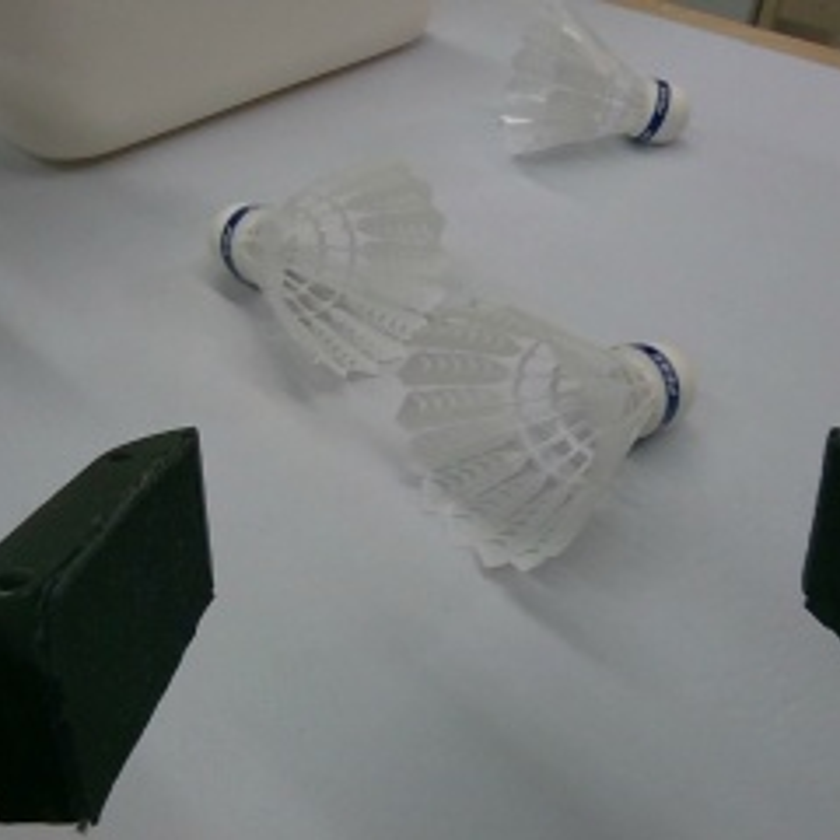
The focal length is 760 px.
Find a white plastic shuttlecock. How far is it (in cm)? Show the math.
Position in the image: (495, 428)
Edge pixels: (427, 327), (609, 481)
Apparent size = √((609 - 427)² + (481 - 327)²) = 238 px
Real size ≈ 5.8 cm
Depth = focal length × real size / apparent size = 760 × 5.8 / 238 = 18.5 cm
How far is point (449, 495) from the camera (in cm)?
20.3
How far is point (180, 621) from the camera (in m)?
0.088
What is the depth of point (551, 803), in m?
0.149
